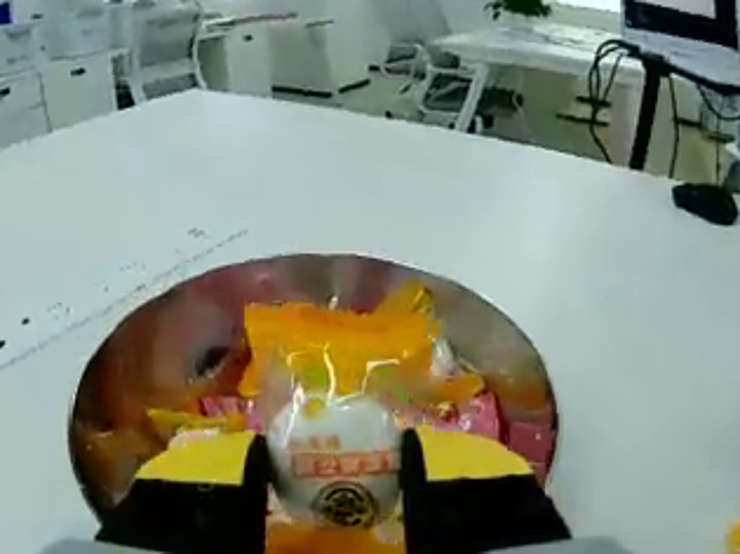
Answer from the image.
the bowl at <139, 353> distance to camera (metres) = 0.224
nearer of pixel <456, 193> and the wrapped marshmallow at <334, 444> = wrapped marshmallow at <334, 444>
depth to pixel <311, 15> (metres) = 3.700
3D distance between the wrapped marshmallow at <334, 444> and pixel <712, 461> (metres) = 0.275
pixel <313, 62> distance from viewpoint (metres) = 3.693
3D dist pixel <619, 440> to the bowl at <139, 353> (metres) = 0.278
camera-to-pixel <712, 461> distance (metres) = 0.243
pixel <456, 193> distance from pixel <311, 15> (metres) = 3.793
